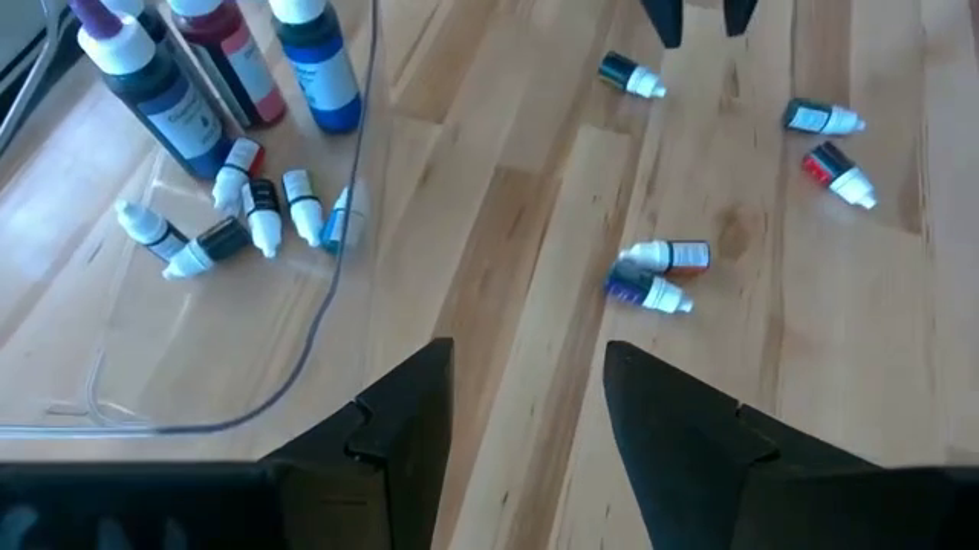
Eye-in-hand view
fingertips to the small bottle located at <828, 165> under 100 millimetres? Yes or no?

no

